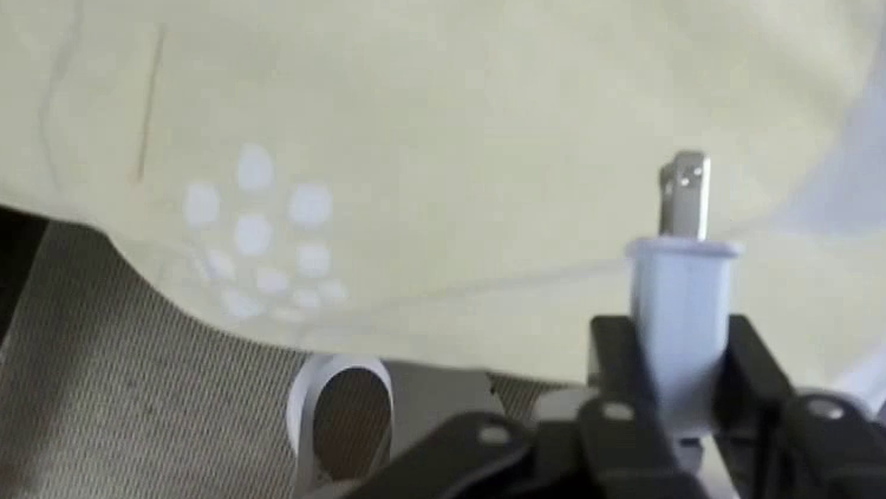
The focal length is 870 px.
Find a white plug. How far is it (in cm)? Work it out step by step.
Position in the image: (681, 304)
Edge pixels: (631, 304), (728, 316)
Apparent size = sqrt((728 - 631)**2 + (316 - 304)**2) = 98 px
Physical size ~ 1.7 cm
Distance = focal length * physical size / apparent size = 870 * 1.7 / 98 = 15.1 cm
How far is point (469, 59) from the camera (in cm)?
24.6
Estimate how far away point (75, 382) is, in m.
1.04
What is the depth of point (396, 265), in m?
0.27
